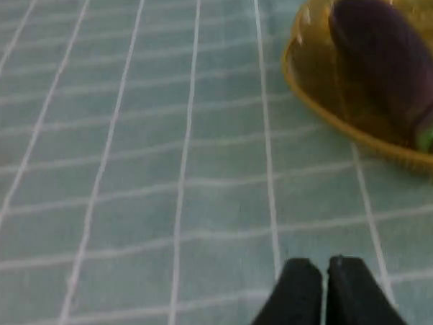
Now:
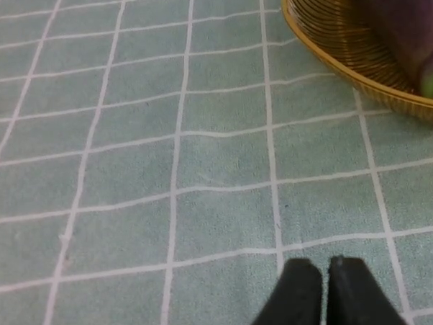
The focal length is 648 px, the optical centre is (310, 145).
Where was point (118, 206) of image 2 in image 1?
[123, 251]
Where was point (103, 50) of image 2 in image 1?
[109, 103]
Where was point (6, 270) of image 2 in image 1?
[12, 313]
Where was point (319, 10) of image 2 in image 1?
[317, 68]
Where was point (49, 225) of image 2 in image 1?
[56, 270]
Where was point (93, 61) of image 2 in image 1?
[99, 113]
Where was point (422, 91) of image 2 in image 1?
[416, 143]
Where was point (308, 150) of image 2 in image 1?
[307, 198]
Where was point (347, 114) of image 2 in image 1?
[344, 166]
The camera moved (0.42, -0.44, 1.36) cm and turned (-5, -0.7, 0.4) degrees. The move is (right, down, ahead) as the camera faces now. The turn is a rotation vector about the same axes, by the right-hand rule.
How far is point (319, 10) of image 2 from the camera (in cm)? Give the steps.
Match in image 1: (317, 68)
Lens distortion: small
With the camera's turn undone = (317, 68) rotated by (5, 0.7, -0.4) degrees = (324, 10)
Parallax in x = 324 - 319 = 5 px, too small to triangulate
Depth ~ 38.8 cm
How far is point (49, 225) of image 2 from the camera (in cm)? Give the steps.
Match in image 1: (56, 270)
Lens distortion: small
With the camera's turn undone = (56, 270) rotated by (5, 0.7, -0.4) degrees = (69, 213)
Parallax in x = 69 - 49 = 20 px
Pixels from centre = 69 - 310 = -241 px
Depth = (focal length * move right - pixels from centre * move ahead) / parallax = (648 * 0.42 - (-241) * 1.36) / 20 = (272.16 - (-327.76)) / 20 = 599.92 / 20 = 30.0 cm
